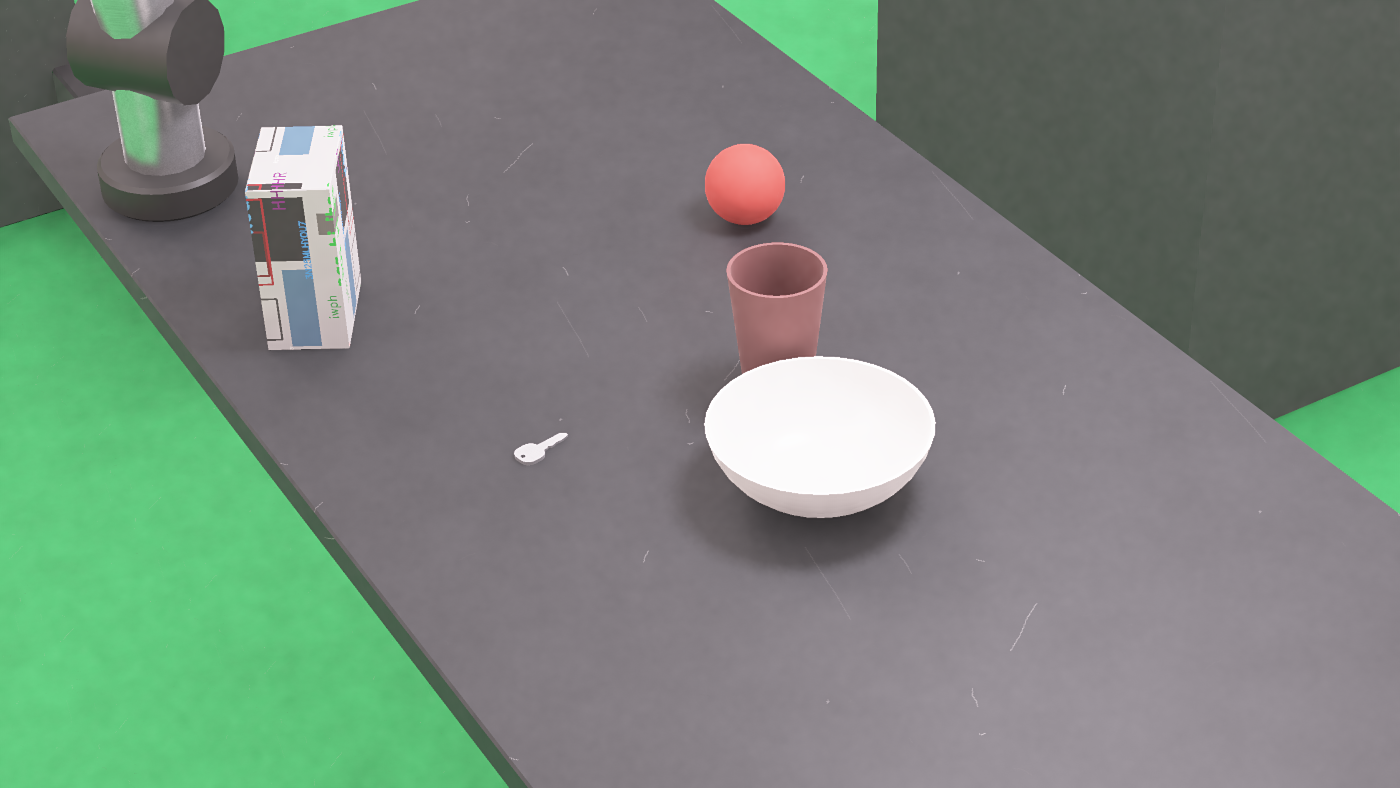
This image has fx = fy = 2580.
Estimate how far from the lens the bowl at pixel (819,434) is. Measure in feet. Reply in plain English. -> Its depth is about 6.6 feet.
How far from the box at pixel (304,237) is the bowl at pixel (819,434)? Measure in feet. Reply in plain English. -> Somewhere around 1.5 feet.
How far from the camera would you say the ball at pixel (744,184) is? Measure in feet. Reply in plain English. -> 7.3 feet or so.
